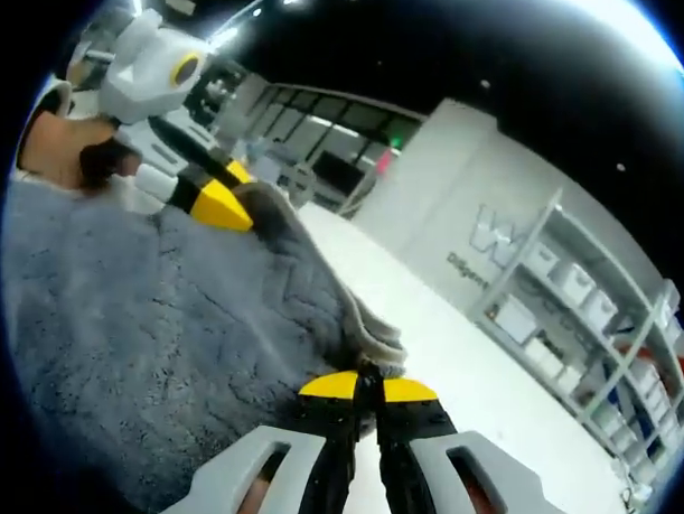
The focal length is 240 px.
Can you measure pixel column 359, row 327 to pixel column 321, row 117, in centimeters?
Around 479.1 cm.
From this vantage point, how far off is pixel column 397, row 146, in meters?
Around 3.308 m.
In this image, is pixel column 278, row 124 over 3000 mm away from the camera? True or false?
True.
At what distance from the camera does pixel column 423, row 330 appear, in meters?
Around 0.365 m.
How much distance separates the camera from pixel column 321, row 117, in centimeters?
Around 402.5 cm.
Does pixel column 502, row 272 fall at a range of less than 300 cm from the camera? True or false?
True.
